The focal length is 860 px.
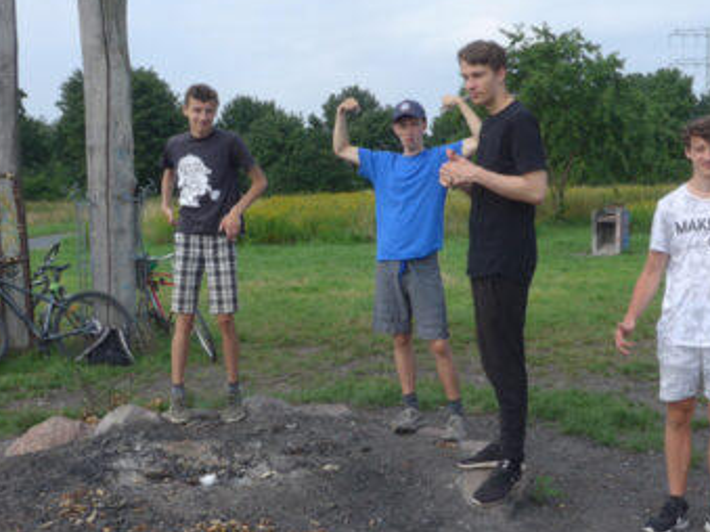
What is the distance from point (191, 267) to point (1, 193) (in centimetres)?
334

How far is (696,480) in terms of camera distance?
4616 mm

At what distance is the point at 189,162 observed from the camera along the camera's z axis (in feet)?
18.3

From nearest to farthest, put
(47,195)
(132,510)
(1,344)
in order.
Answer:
(132,510), (1,344), (47,195)

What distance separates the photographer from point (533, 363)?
7.80 m

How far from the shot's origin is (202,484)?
13.8 ft

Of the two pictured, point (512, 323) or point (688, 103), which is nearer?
point (512, 323)

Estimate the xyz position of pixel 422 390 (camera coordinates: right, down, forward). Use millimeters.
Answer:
(521, 962, 6631)

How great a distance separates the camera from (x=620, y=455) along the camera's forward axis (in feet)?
16.6

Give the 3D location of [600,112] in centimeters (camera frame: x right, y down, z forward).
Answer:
(746, -468, 2578)

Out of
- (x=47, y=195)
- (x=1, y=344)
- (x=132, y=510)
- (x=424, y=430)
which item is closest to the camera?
(x=132, y=510)

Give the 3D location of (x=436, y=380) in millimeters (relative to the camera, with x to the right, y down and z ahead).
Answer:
(681, 948, 7119)

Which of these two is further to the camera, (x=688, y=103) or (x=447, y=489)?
(x=688, y=103)

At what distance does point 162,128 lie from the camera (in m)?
56.0

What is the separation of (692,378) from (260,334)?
6.43 meters

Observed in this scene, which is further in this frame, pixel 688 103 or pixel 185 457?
pixel 688 103

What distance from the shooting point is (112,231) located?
8.25 metres

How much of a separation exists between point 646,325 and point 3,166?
6780 millimetres

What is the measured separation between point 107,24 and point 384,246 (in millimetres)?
4441

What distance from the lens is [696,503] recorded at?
4.26m

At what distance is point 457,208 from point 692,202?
20.5 metres

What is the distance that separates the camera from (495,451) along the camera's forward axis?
170 inches

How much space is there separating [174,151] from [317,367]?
288 cm
